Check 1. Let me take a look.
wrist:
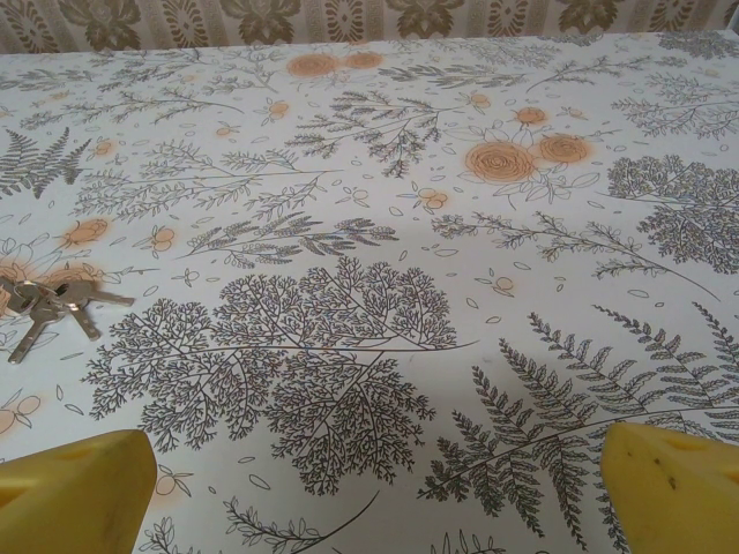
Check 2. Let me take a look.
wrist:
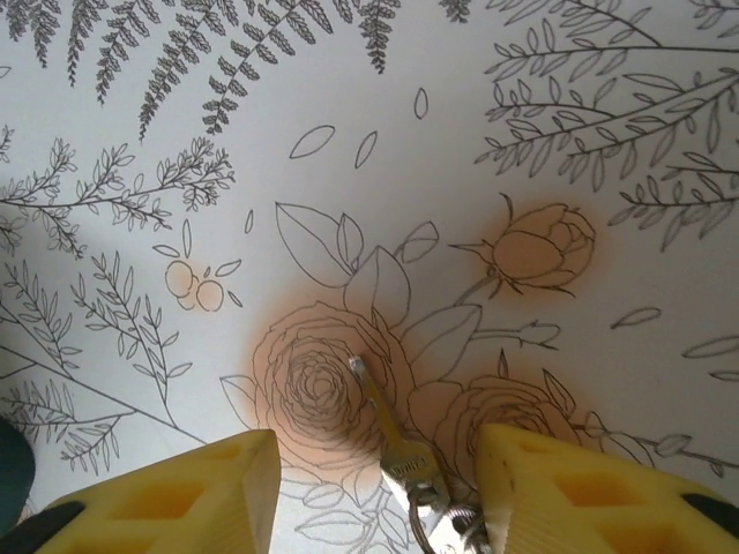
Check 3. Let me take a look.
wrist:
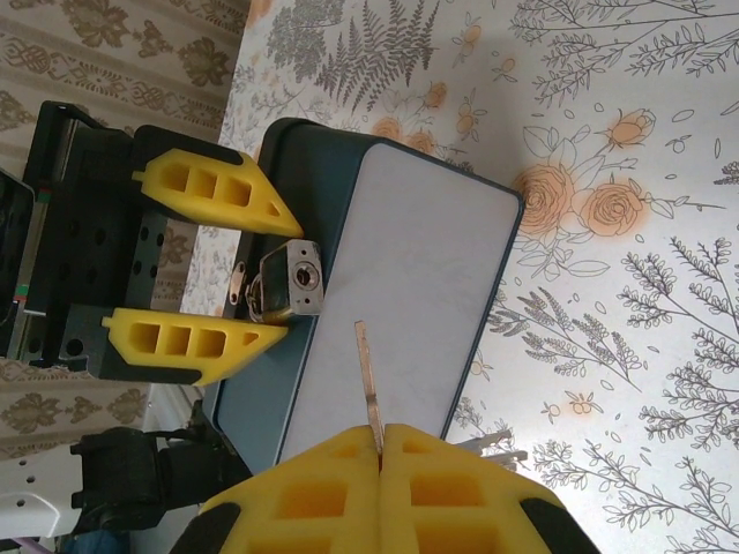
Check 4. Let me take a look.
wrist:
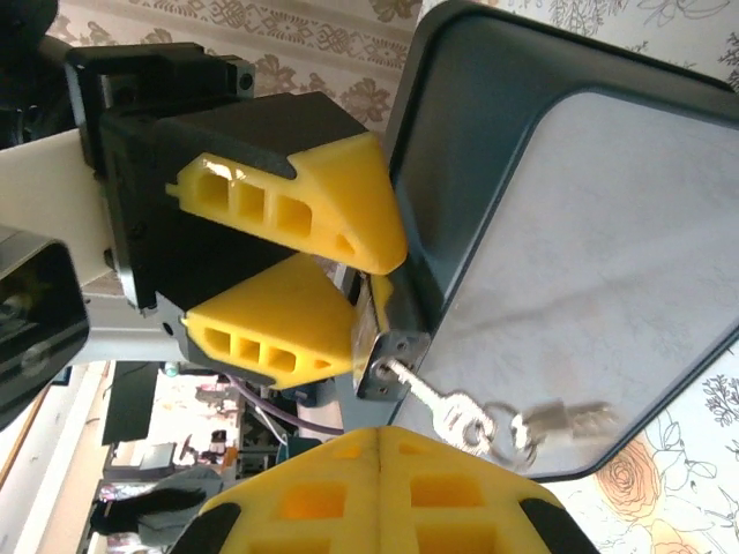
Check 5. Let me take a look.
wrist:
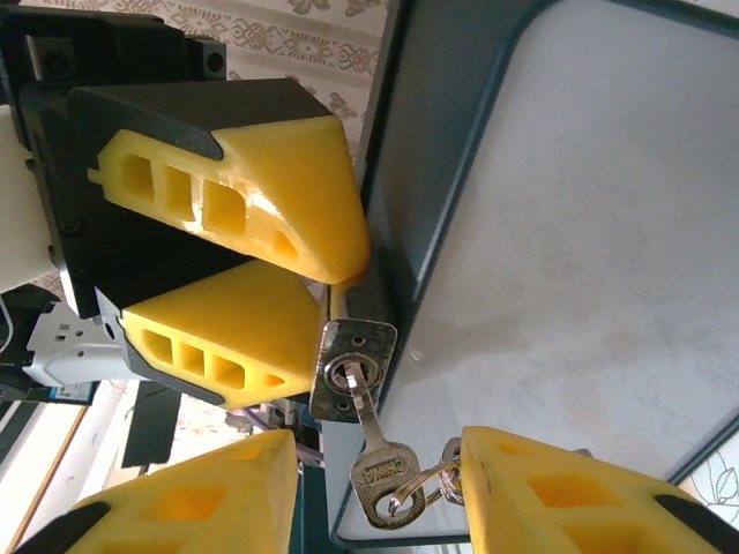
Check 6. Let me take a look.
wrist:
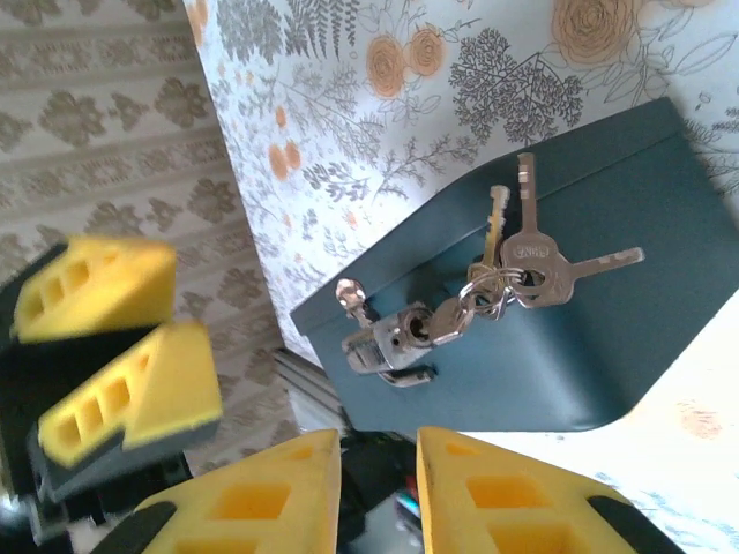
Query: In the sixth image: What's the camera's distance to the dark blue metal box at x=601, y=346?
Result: The scene depth at the dark blue metal box at x=601, y=346 is 120 millimeters.
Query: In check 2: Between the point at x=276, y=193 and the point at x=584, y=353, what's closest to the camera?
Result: Between the point at x=276, y=193 and the point at x=584, y=353, the one closer to the camera is the point at x=584, y=353.
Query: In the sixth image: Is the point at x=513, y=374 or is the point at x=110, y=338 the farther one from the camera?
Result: For the point at x=513, y=374 versus the point at x=110, y=338, the deeper object is the point at x=110, y=338.
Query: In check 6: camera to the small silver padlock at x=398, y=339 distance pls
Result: The z-distance from the camera to the small silver padlock at x=398, y=339 is 132 millimeters.
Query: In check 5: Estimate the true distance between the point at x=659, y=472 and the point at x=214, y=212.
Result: The Euclidean distance from the point at x=659, y=472 to the point at x=214, y=212 measures 182 millimeters.
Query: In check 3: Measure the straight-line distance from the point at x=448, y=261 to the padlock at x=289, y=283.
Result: Straight-line distance, the point at x=448, y=261 to the padlock at x=289, y=283: 88 millimeters.
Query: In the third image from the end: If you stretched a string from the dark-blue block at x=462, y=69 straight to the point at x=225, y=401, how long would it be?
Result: As the crow flies, the dark-blue block at x=462, y=69 to the point at x=225, y=401 is 4173 millimeters.
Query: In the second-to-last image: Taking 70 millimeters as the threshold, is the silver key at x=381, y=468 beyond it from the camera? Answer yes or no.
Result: Yes.
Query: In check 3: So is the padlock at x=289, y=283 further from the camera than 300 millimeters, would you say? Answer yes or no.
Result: No.
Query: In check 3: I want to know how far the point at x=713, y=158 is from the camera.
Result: The distance from the camera to the point at x=713, y=158 is 190 millimeters.
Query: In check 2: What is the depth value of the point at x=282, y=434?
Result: Seen from the camera, the point at x=282, y=434 lies at a depth of 109 millimeters.
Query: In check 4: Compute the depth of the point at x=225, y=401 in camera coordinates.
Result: The point at x=225, y=401 appears at a camera distance of 3916 millimeters.
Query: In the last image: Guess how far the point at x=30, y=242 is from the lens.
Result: Relative to the camera, the point at x=30, y=242 sits at a depth of 554 millimeters.
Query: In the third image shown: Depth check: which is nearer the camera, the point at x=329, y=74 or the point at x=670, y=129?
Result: Depth-wise, of the point at x=329, y=74 and the point at x=670, y=129, the nearer is the point at x=670, y=129.
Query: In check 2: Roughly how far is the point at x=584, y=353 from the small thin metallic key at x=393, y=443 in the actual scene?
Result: The estimated distance from the small thin metallic key at x=393, y=443 to the point at x=584, y=353 is 45 millimeters.
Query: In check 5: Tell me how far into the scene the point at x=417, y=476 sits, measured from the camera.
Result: The camera sees the point at x=417, y=476 at a depth of 89 millimeters.
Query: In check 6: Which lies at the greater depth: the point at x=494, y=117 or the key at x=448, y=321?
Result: In terms of distance to the camera, between the point at x=494, y=117 and the key at x=448, y=321 the larger belongs to the point at x=494, y=117.
